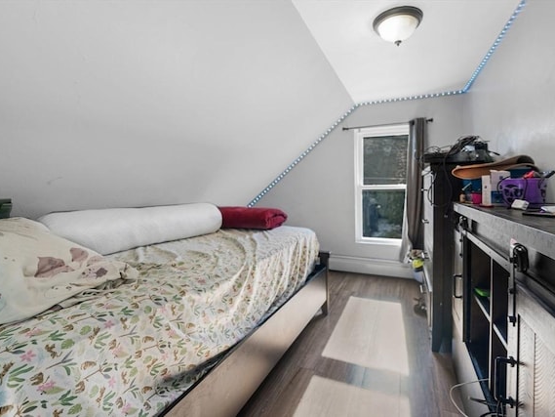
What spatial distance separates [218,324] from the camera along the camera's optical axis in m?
1.20

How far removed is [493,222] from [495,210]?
0.57 ft

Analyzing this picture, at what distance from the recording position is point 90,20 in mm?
1078

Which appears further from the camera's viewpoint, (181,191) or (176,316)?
(181,191)

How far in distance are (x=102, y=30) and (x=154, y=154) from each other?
862 millimetres

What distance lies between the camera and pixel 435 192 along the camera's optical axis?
1.69 m

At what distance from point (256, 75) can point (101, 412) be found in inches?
71.1

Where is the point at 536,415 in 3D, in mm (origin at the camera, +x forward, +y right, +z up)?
(626, 599, -477)

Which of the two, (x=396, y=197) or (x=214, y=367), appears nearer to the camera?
(x=214, y=367)

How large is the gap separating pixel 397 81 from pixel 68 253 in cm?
283

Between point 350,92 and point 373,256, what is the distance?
1.96 meters

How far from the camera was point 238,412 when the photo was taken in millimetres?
1340

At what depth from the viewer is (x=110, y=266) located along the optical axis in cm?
116

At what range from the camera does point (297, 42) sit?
1.76 metres

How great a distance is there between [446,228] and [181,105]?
1775mm

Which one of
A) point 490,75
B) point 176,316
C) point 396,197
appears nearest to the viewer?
point 176,316

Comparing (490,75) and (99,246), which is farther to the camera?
(490,75)

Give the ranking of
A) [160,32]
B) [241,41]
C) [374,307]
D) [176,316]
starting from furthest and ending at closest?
[374,307] → [241,41] → [160,32] → [176,316]

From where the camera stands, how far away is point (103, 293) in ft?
3.34

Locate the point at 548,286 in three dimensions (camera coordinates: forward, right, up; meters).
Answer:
(0.61, 0.61, -0.18)

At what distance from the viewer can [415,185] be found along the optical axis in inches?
122

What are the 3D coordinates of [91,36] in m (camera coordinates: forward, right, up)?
(1.12, -0.74, 0.68)

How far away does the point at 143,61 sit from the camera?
4.36ft
